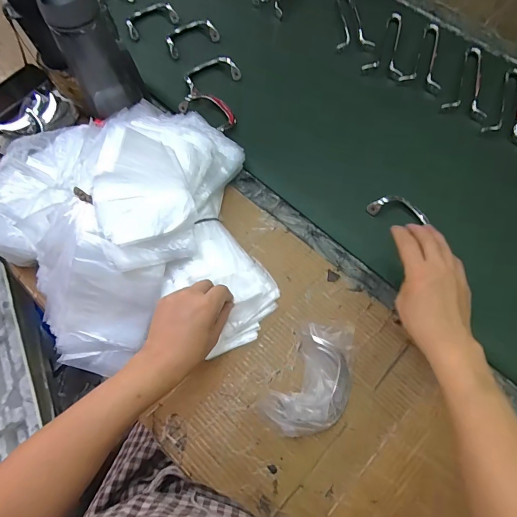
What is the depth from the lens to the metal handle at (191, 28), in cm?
66.1
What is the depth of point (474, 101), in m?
0.62
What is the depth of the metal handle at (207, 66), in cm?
62.9
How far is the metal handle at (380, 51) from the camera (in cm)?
65.5
